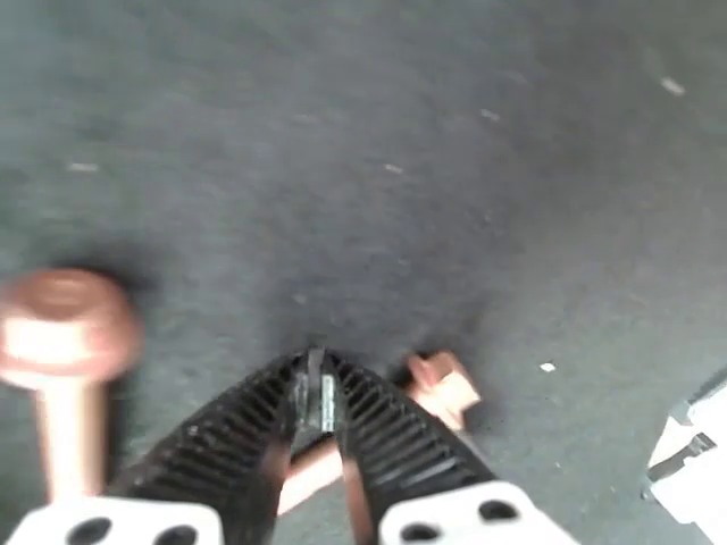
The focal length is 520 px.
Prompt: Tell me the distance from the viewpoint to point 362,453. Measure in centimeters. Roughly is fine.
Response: about 9 cm

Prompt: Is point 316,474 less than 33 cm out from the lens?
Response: yes

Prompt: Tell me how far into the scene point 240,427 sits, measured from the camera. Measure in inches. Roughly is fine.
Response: about 4 in

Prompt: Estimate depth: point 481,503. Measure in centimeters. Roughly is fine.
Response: about 7 cm

